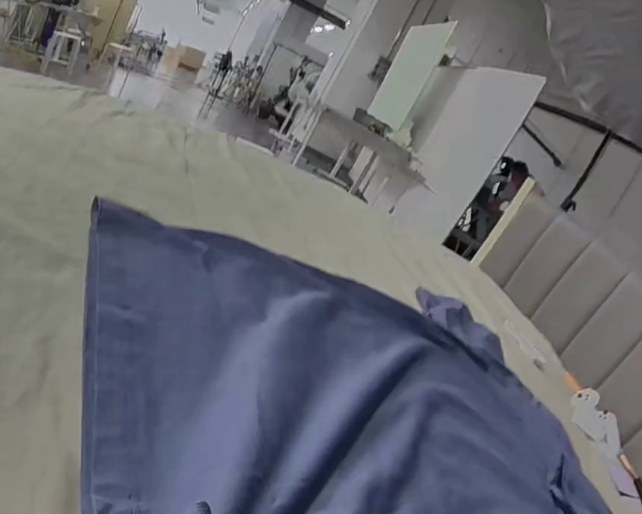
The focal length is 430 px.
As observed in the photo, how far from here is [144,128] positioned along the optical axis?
73.3 cm

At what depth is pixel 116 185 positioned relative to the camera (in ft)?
1.383

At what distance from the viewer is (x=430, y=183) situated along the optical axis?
3644 mm

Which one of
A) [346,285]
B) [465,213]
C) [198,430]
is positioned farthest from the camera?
[465,213]

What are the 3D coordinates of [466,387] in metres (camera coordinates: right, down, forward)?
(0.170, 0.135, 0.464)

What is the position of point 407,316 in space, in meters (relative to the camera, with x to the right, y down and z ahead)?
(0.103, 0.066, 0.507)

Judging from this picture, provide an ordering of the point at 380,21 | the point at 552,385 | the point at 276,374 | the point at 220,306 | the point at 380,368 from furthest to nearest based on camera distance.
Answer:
the point at 380,21, the point at 552,385, the point at 380,368, the point at 220,306, the point at 276,374

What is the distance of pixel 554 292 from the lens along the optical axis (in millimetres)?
1216

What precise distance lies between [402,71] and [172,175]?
14.877ft

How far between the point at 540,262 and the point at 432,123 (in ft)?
9.938

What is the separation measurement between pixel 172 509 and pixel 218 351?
121 millimetres

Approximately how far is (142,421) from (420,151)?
4.118m

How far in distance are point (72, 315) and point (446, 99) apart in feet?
14.155

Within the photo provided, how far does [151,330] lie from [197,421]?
70mm

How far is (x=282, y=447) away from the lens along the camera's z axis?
21.5 cm

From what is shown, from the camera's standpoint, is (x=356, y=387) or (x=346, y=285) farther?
(x=346, y=285)

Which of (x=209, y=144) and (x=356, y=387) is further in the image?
(x=209, y=144)

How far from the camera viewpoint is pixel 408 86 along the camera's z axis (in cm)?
427.3

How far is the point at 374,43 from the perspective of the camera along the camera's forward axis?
19.426 feet

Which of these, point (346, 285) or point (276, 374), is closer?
point (276, 374)

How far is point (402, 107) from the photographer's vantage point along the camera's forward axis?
4.188 m

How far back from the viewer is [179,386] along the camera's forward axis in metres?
0.214

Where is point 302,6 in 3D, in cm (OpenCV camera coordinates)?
(1.1, -447.4, 708.9)
